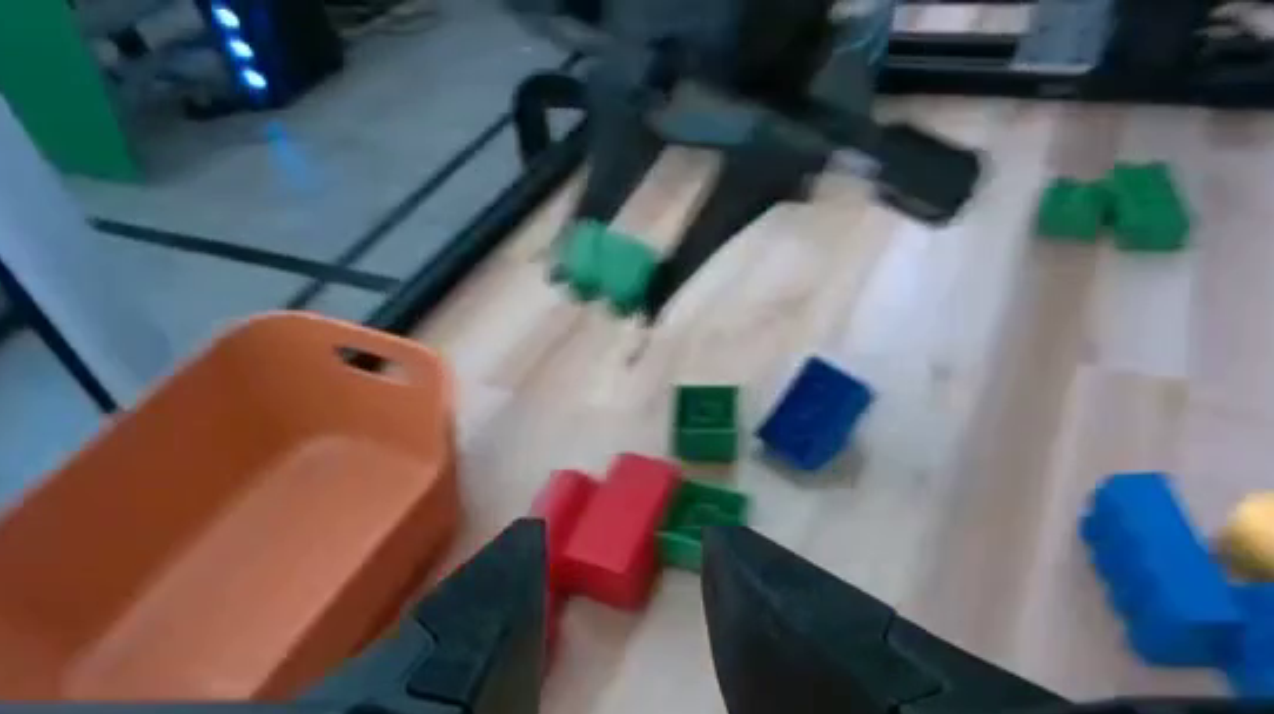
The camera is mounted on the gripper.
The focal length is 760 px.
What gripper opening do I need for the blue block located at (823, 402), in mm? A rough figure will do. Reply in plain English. Something like 35 mm.
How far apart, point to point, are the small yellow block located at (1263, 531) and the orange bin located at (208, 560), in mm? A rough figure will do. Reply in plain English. 441 mm
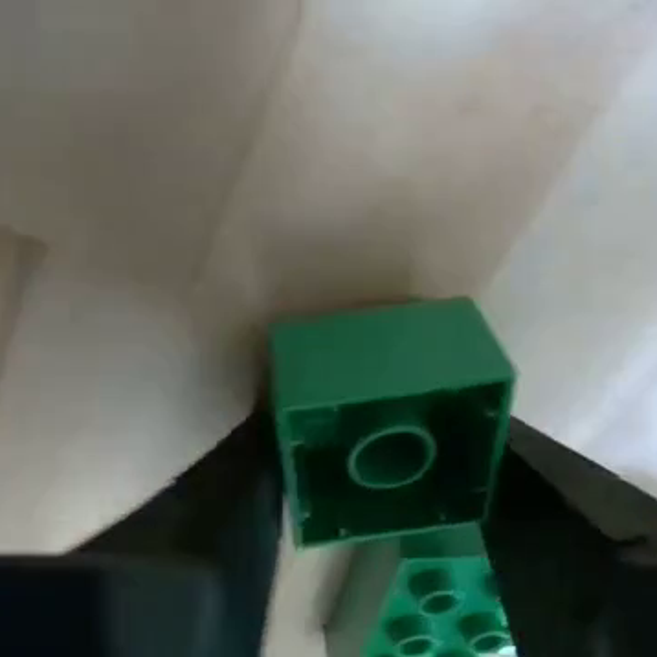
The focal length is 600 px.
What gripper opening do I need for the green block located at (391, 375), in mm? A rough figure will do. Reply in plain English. Something like 30 mm.
